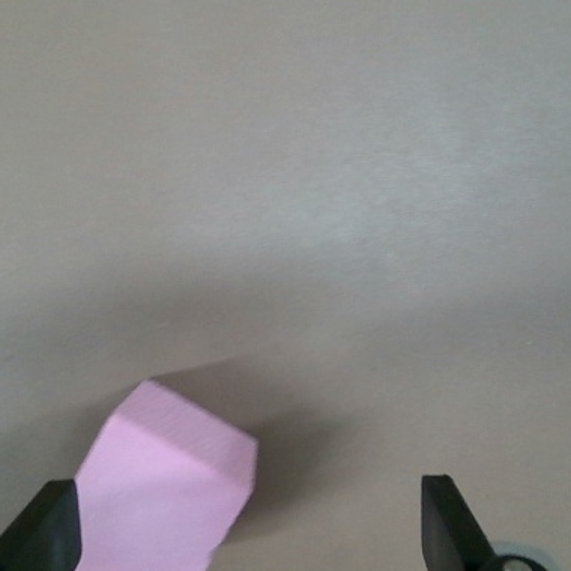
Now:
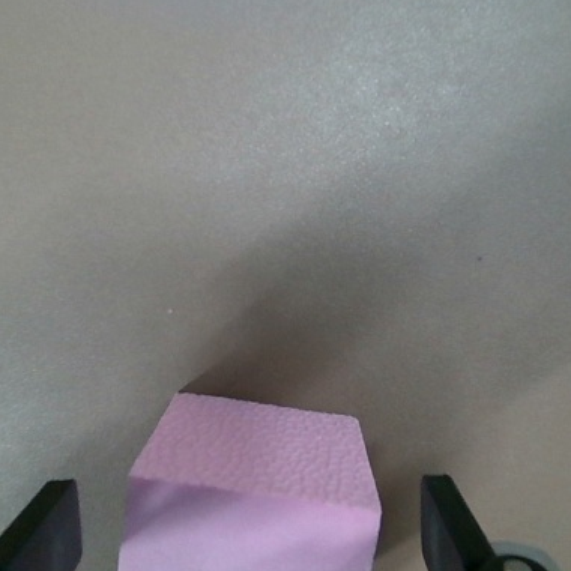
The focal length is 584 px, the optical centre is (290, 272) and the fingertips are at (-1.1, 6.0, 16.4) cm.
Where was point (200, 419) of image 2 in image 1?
[159, 400]
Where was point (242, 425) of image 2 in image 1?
[185, 414]
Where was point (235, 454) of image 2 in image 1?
[176, 428]
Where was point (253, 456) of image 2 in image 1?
[186, 433]
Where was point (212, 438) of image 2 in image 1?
[165, 413]
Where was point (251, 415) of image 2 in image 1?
[192, 411]
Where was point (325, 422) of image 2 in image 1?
[237, 434]
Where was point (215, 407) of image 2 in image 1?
[170, 397]
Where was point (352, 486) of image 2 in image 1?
[241, 472]
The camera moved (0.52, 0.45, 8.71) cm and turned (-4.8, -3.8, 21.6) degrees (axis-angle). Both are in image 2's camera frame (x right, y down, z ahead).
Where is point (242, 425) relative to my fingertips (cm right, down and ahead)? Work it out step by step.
Same point in image 1: (185, 414)
Lens distortion: small
Without the rotation = (185, 414) rotated by (4.8, 3.8, -21.6) degrees = (274, 384)
Parallax in y = 384 − 425 = -41 px
Pixels from centre = 384 − 272 = 112 px
Depth = (focal length × move down − pixels from centre × move ahead) / parallax = (584 × 0.45 − 112 × 8.71) / (-41) = (262.8 − 975.52) / (-41) = -712.72 / (-41) = 17.4 cm
Right of the camera = (x − centre x) × depth / focal length = (242 − 290) × 17.4 / 584 = -1.4 cm
Down from the camera = (y − centre y) × depth / focal length = (425 − 272) × 17.4 / 584 = 4.6 cm
Offset = (right, down, depth) − fingertips = (-1.4, 4.6, 17.4) − (-1.1, 6.0, 16.4) = (-0.3, -1.4, 1.0) cm
Between the fingers? maybe
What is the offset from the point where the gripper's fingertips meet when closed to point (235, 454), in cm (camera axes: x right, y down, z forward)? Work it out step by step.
Same point in image 1: (176, 428)
Lens distortion: small
Without the rotation = (176, 428) rotated by (4.8, 3.8, -21.6) degrees = (271, 400)
Parallax in y = 400 − 454 = -54 px
Pixels from centre = 400 − 272 = 128 px
Depth = (focal length × move down − pixels from centre × move ahead) / parallax = (584 × 0.45 − 128 × 8.71) / (-54) = (262.8 − 1114.88) / (-54) = -852.08 / (-54) = 15.8 cm
Right of the camera = (x − centre x) × depth / focal length = (235 − 290) × 15.8 / 584 = -1.5 cm
Down from the camera = (y − centre y) × depth / focal length = (454 − 272) × 15.8 / 584 = 4.9 cm
Offset = (right, down, depth) − fingertips = (-1.5, 4.9, 15.8) − (-1.1, 6.0, 16.4) = (-0.4, -1.1, -0.6) cm
Between the fingers? maybe
